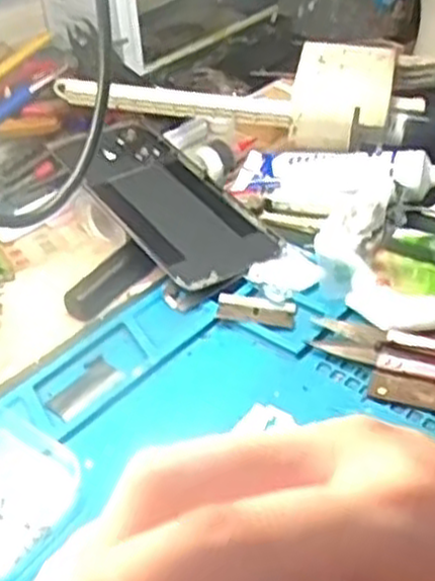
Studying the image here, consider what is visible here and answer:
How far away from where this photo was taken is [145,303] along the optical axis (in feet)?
1.36

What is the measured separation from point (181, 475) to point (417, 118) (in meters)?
0.38

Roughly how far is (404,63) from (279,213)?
141 millimetres

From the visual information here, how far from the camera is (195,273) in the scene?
1.380 feet

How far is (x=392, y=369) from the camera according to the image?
14.41 inches

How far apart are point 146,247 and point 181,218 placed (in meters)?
0.04

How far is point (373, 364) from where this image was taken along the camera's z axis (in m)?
0.37

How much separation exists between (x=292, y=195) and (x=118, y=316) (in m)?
0.14

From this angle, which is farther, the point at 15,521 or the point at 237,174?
the point at 237,174

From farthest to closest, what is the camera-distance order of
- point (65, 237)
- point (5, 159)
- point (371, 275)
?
point (5, 159), point (65, 237), point (371, 275)

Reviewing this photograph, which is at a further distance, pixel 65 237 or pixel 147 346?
pixel 65 237

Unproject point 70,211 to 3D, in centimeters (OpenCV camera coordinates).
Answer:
(-9.2, -4.9, 48.9)

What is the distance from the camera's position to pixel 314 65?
1.684ft

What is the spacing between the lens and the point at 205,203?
18.18 inches

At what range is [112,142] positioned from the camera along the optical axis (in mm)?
501

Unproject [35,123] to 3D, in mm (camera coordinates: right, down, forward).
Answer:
(-125, -114, 540)

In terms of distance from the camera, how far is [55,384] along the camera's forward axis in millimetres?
373

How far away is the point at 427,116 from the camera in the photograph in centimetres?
49.4

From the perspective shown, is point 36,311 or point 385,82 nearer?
point 36,311

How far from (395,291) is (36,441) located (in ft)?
0.62

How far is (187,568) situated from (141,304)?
278 millimetres

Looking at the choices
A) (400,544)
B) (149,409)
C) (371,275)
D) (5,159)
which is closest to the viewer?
(400,544)

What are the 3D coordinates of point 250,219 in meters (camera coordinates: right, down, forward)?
(0.019, -0.041, 0.457)
